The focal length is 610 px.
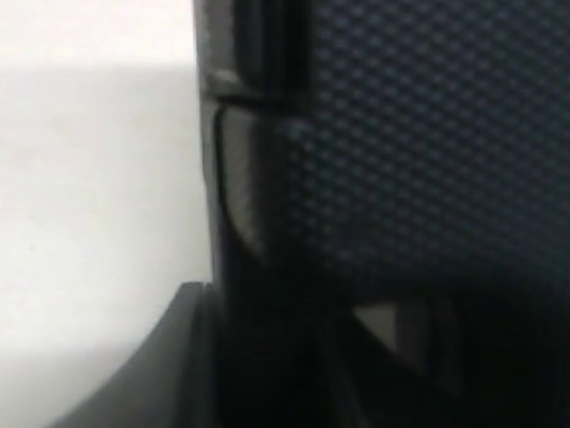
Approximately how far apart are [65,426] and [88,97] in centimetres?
16.8

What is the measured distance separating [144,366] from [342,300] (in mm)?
30

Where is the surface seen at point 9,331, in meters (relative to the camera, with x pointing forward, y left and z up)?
(0.192, 0.087, -0.037)

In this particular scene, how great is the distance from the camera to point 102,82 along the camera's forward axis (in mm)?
219

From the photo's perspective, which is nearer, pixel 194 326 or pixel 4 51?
pixel 194 326

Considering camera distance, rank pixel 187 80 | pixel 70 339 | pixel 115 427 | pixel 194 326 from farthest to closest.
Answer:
pixel 187 80
pixel 70 339
pixel 194 326
pixel 115 427

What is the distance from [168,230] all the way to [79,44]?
0.078 metres

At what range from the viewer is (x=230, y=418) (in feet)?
0.334

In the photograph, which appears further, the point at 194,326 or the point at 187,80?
the point at 187,80

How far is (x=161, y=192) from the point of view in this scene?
213mm

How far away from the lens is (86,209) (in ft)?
0.677

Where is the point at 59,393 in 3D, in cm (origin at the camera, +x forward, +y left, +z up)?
(19.0, 7.0, -5.6)

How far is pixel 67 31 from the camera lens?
22.1cm

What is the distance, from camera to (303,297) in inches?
3.63

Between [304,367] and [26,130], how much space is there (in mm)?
156

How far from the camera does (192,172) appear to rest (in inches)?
8.58

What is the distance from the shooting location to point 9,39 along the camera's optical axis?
216mm
